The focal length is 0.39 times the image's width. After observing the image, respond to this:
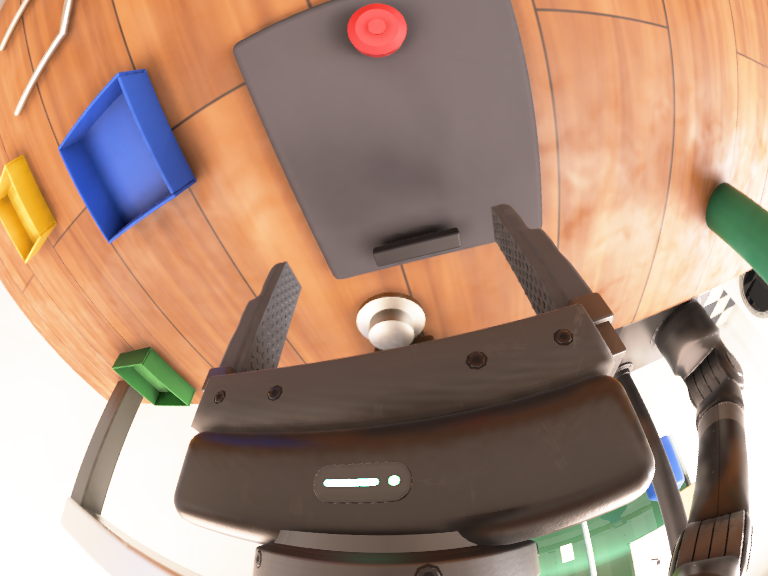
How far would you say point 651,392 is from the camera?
1.339 meters

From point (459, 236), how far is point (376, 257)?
0.054 m

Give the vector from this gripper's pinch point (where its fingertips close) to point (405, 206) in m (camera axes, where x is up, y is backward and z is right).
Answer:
(0.030, -0.028, 0.011)

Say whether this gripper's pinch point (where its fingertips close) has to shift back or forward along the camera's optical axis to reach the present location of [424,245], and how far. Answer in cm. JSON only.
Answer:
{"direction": "forward", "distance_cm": 3.0}

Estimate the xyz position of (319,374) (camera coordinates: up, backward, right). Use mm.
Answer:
(-22, -71, -16)

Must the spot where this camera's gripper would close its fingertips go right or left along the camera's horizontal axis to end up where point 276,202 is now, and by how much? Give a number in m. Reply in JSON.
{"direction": "left", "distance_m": 0.078}

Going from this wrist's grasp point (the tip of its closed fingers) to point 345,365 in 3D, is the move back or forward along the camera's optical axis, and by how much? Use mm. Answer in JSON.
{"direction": "back", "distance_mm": 82}

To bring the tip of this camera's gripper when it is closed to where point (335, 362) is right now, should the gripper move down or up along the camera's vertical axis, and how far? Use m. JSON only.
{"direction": "down", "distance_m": 0.039}

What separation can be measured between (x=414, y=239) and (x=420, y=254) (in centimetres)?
1.0

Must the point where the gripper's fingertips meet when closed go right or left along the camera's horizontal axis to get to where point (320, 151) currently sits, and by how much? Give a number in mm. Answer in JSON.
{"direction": "left", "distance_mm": 39}

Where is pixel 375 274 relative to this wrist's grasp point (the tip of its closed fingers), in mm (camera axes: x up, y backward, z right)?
(-10, -80, -9)

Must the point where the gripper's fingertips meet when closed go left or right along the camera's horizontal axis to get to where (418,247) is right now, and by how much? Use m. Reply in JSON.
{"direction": "right", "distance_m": 0.019}

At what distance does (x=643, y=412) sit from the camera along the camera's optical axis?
1.430 ft

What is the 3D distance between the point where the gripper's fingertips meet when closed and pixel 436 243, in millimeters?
42

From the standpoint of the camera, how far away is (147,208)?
18.4 centimetres

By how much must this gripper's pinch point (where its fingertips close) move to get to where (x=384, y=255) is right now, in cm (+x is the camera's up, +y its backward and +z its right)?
(0.0, -3.4, -0.2)

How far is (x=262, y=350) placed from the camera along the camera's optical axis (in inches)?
4.59

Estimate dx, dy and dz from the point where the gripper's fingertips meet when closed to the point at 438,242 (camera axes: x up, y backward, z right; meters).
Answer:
(0.008, -0.028, 0.031)

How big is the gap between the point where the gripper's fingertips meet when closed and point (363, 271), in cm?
6.3

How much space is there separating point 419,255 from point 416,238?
1.1cm
